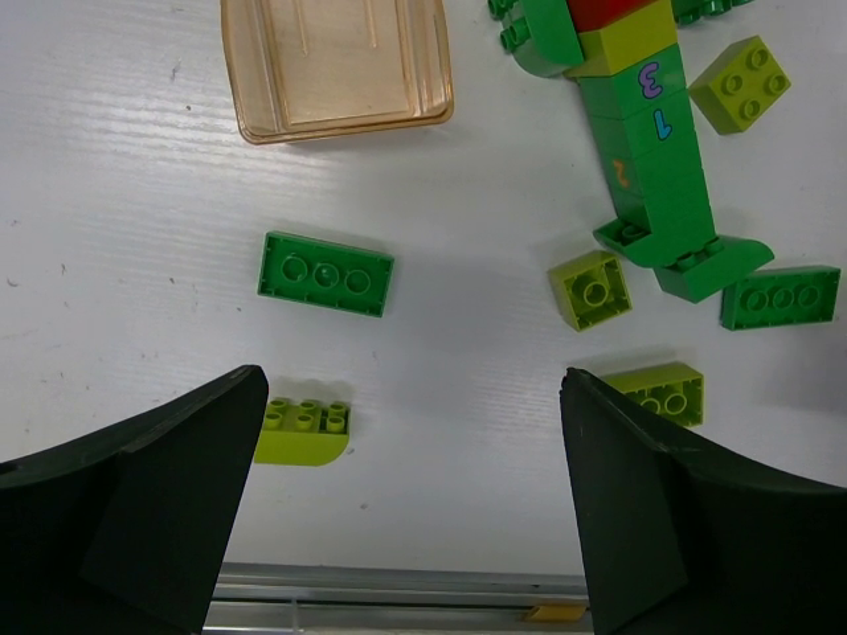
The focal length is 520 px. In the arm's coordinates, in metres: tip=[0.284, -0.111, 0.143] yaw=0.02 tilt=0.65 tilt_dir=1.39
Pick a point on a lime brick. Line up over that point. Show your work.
Lime brick: pixel (745, 80)
Where the gripper would land: (378, 295)
Gap right in the picture ≈ 0.179 m
Gap up in the picture ≈ 0.106 m
Picture right, in the arm's axes = (cos(yaw), sin(yaw)) = (cos(0.02), sin(0.02)) = (1.000, 0.020)
Picture up, in the arm's axes = (-sin(yaw), cos(yaw)) = (-0.020, 1.000)
Move = gap right * picture right + gap up * picture up = 0.179 * (1.000, 0.020) + 0.106 * (-0.020, 1.000) = (0.177, 0.110) m
Goal = tip + move = (0.284, -0.111) + (0.177, 0.110) = (0.461, -0.001) m
Length of the move = sqrt(0.177^2 + 0.110^2) = 0.208 m
Already lined up (within 0.02 m)? 0.208 >= 0.02, so no
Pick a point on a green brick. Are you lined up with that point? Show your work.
Green brick: pixel (305, 270)
Where the gripper would land: (378, 295)
Gap right in the picture ≈ -0.037 m
Gap up in the picture ≈ 0.015 m
Picture right, in the arm's axes = (cos(yaw), sin(yaw)) = (cos(0.02), sin(0.02)) = (1.000, 0.020)
Picture up, in the arm's axes = (-sin(yaw), cos(yaw)) = (-0.020, 1.000)
Move = gap right * picture right + gap up * picture up = -0.037 * (1.000, 0.020) + 0.015 * (-0.020, 1.000) = (-0.037, 0.014) m
Goal = tip + move = (0.284, -0.111) + (-0.037, 0.014) = (0.247, -0.097) m
Length of the move = sqrt((-0.037)^2 + 0.014^2) = 0.040 m
Lined up (within 0.02 m)? 0.040 >= 0.02, so no
